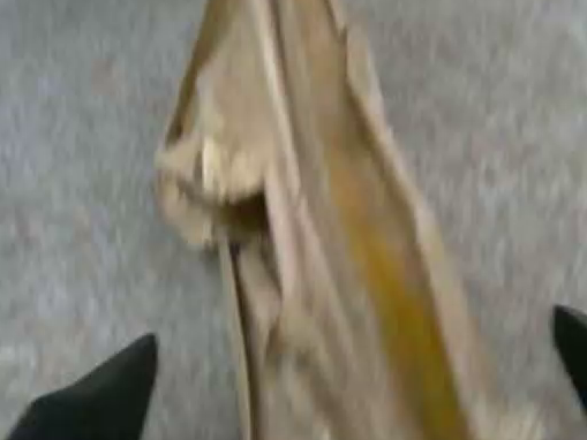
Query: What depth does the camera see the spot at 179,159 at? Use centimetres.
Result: 16.5 cm
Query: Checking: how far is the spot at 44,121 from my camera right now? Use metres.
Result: 0.222 m
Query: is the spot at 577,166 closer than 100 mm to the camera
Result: no
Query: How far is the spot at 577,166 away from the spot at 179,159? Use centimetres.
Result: 12.3 cm
